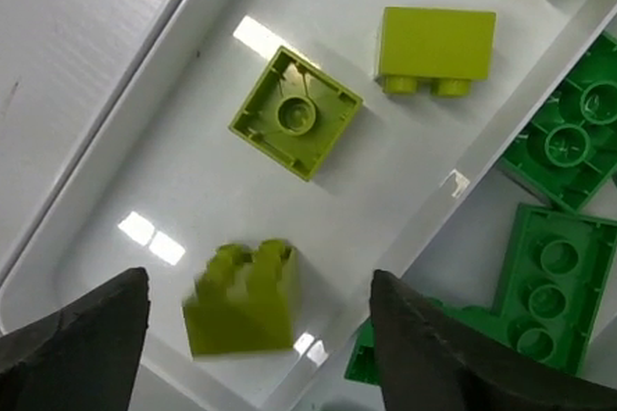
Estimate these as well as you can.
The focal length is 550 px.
> Looking from the camera, where would a wedge on the green brick at 613,96 stop it from drifting sideways into the square yellow-green brick at 439,47, right or left? Return JSON.
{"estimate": "left"}
> If this image were projected onto a thin screen and watched from behind the screen, would the square yellow-green brick at 439,47 appear to the left or right of the green brick at 613,96? Return JSON.
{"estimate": "right"}
